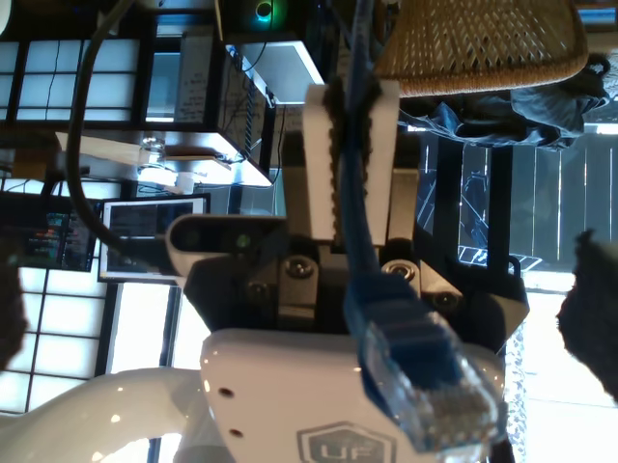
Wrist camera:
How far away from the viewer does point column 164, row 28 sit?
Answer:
approximately 8.4 ft
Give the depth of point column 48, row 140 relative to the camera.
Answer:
approximately 6.6 ft
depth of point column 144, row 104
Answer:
approximately 8.2 ft
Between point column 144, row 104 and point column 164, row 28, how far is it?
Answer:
approximately 1.2 ft
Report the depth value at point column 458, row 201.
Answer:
approximately 8.0 ft
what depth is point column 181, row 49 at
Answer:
approximately 8.2 ft
